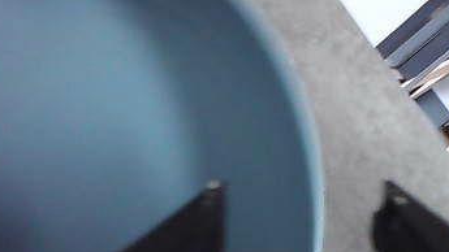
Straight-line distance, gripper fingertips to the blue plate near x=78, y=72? About 13.9 cm
